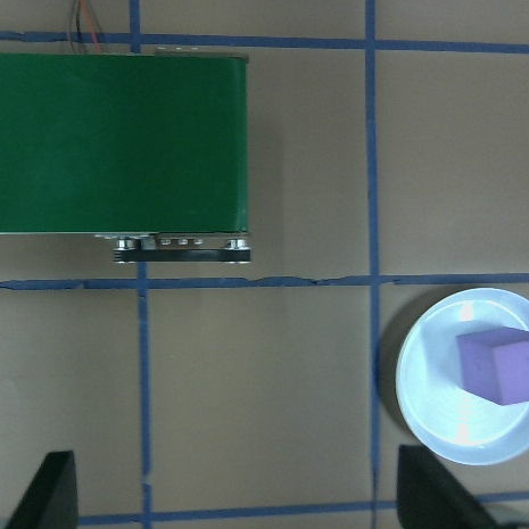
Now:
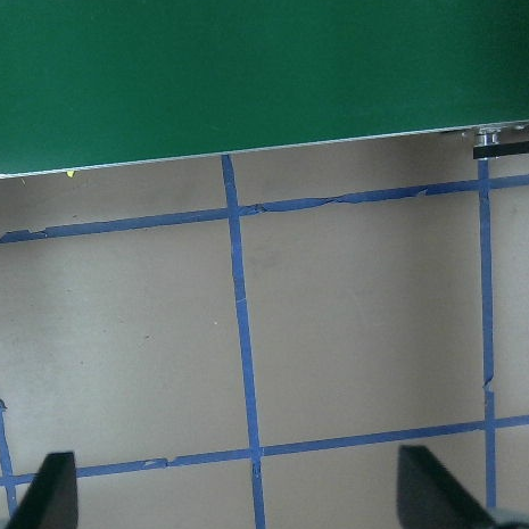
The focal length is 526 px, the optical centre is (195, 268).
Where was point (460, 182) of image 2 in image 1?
[118, 280]
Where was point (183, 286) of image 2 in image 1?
out of view
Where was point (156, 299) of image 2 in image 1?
out of view
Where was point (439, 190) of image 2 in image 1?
[99, 285]
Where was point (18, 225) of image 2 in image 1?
out of view
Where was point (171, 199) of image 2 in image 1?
out of view
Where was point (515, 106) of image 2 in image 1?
[121, 219]
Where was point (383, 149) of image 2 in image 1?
[46, 242]
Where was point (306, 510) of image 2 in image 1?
out of view
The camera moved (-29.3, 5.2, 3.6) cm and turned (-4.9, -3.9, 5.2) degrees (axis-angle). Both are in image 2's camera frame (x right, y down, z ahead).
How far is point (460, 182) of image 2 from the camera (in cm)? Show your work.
In image 1: (118, 280)
Lens distortion: small
Corrected for the turn = (118, 280) rotated by (4.9, 3.9, -5.2) degrees = (154, 240)
Disparity in x = 154 - 460 = -306 px
Pixels from centre = 154 - 195 = -41 px
Depth = (focal length * move right - pixels from centre * move ahead) / disparity = (526 * (-29.3) - (-41) * 3.6) / (-306) = (-15411.8 - (-147.6)) / (-306) = -15264.2 / (-306) = 49.9 cm
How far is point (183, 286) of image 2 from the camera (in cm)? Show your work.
In image 1: out of view, so can't triangulate
Estimated depth ~ 50.5 cm
